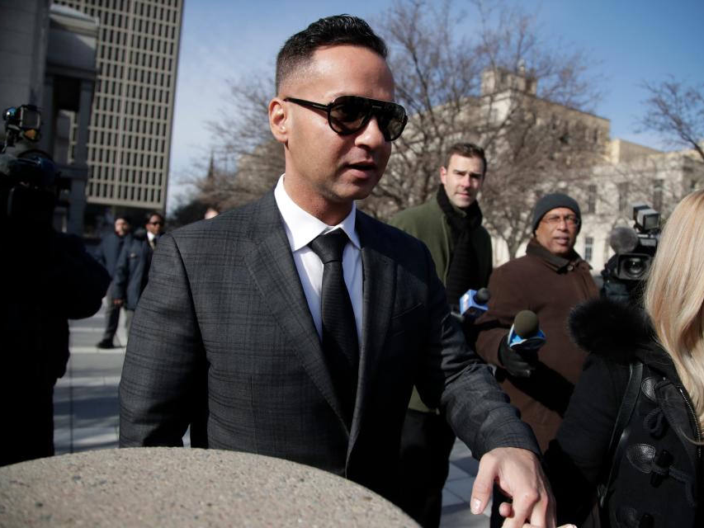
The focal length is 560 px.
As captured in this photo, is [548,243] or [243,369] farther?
[548,243]

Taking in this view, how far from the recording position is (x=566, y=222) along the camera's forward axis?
12.1 ft

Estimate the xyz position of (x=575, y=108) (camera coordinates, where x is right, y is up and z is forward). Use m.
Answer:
(7.17, 4.99, 17.83)

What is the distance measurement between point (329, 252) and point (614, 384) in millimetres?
1042

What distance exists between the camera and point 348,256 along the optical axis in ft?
5.55

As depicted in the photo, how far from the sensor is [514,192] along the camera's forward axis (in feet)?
58.1

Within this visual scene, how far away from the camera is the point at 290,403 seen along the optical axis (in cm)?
147

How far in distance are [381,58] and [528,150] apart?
17538 mm

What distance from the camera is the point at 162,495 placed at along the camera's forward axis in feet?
3.11

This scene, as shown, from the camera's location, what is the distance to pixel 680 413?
1703mm

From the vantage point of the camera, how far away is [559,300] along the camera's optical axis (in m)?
3.34

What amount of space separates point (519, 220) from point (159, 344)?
20849 mm

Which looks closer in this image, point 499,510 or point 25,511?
point 25,511

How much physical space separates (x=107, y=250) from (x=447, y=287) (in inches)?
291

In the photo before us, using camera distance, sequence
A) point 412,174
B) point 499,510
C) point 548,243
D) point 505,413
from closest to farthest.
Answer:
point 499,510, point 505,413, point 548,243, point 412,174

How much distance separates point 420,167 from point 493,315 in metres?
14.0

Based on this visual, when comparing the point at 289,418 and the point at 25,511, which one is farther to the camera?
the point at 289,418

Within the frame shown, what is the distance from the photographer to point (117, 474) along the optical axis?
39.4 inches

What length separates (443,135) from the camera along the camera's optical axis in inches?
655

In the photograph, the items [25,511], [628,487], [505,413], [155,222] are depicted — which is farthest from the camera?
[155,222]

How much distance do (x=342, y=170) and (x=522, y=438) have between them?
838mm

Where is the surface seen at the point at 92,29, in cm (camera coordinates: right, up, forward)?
(-2156, 1954, 4620)

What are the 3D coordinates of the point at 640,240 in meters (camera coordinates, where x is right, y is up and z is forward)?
(1.46, 0.12, 2.82)
